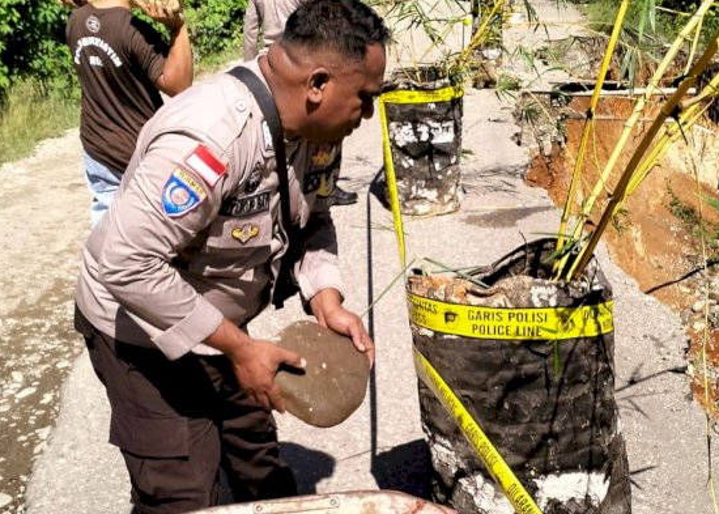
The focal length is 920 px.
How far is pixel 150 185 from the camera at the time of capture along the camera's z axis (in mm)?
2204

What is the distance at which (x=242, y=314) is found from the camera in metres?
2.78

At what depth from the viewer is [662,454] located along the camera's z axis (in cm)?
411

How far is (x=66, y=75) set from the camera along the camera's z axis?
12.4 metres

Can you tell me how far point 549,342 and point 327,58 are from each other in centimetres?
108

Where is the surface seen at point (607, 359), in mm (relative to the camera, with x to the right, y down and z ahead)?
(783, 322, 2904)

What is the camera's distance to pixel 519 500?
254 cm

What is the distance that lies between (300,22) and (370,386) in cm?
266

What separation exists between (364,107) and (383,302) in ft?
11.0

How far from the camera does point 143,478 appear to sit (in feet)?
9.05

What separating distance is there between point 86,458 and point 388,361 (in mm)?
1658

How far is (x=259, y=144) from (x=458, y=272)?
2.90 feet

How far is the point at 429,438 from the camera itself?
316 cm

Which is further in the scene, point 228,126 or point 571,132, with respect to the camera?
point 571,132

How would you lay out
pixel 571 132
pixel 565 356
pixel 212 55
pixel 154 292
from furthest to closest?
pixel 212 55
pixel 571 132
pixel 565 356
pixel 154 292

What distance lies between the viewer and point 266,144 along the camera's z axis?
2400 mm

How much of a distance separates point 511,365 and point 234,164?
42.4 inches

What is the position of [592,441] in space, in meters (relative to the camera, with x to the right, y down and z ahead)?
(0.74, 0.59, 2.93)

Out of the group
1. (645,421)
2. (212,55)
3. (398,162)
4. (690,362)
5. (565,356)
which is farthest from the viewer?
(212,55)

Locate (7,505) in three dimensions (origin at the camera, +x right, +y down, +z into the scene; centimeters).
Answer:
(-153, 108, 405)

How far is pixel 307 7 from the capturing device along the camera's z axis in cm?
246

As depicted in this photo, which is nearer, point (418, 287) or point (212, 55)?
point (418, 287)

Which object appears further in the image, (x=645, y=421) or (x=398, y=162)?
(x=398, y=162)
